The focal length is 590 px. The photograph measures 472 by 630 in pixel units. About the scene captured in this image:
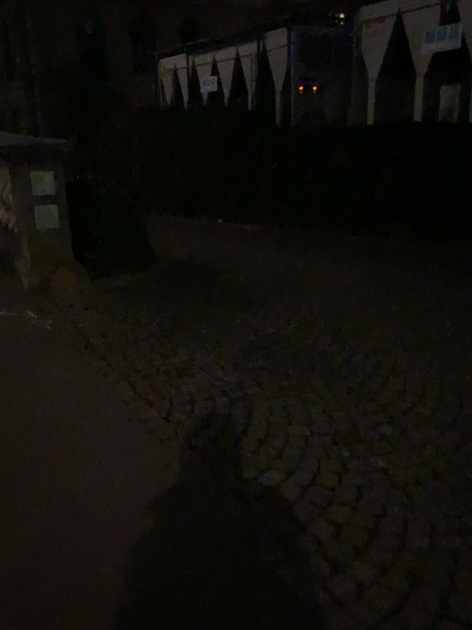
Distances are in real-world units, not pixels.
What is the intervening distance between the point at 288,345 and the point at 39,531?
1.96 m

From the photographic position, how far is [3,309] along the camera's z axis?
399 cm

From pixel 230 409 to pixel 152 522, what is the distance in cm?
86

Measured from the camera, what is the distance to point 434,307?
14.8 ft

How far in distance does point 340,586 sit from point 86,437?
4.13ft

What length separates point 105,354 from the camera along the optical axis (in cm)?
334

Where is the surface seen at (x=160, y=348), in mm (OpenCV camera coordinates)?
(-441, 198, 3453)

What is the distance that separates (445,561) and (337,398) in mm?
1139

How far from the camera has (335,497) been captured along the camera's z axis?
83.6 inches

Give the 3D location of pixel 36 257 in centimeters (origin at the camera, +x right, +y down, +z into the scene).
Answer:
(-151, -44, 445)

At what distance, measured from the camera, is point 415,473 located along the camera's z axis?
227 centimetres

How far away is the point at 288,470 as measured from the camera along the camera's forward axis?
7.49 ft

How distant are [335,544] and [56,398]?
156cm

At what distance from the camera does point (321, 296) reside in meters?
4.74

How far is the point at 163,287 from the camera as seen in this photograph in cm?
470

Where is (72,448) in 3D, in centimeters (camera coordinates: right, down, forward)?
(-68, 55, 242)

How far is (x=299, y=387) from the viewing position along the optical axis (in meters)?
3.00

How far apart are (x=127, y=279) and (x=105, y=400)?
2.21m
